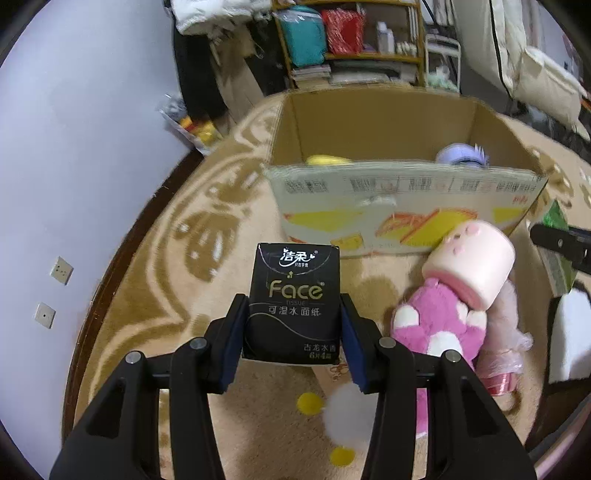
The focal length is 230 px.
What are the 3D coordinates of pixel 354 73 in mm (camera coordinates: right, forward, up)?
(317, 907, 864)

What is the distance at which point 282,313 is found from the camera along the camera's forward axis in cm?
10.4

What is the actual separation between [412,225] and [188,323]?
223mm

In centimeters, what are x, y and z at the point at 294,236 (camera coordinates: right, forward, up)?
(0.2, 18.6, 0.4)

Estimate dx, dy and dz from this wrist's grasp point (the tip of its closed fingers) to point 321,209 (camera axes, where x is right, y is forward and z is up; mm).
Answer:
(20, 24, 57)

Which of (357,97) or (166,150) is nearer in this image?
(357,97)

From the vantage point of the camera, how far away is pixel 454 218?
0.491ft

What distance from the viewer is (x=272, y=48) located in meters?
0.875

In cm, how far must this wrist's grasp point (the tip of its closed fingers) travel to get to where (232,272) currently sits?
10.8

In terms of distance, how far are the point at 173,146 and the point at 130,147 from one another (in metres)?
0.284

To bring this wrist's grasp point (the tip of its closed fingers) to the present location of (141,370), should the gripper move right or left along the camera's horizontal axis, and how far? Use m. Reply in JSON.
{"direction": "left", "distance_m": 0.051}

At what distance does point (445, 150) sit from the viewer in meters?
0.212

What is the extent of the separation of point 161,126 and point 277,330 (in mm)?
1217

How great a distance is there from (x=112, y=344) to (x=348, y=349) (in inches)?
11.25

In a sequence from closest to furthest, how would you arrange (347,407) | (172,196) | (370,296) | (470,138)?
(347,407)
(370,296)
(470,138)
(172,196)

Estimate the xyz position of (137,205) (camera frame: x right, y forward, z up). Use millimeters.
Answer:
(-746, 908, 171)

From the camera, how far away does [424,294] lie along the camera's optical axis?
0.139m

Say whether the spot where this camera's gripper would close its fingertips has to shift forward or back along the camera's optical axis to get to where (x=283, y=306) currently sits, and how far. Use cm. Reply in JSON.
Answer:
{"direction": "back", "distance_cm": 2.5}

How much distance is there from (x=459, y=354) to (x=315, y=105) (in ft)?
0.819

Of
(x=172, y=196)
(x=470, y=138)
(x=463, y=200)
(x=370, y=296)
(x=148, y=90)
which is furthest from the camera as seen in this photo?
(x=172, y=196)

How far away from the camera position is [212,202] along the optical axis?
30.3 centimetres

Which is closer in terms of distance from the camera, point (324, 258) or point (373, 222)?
point (324, 258)

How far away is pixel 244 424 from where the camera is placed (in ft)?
0.440

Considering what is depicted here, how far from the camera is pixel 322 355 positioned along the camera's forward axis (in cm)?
9.4

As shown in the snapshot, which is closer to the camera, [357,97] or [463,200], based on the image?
[463,200]

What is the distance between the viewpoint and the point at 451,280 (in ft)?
0.419

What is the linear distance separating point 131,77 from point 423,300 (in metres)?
1.251
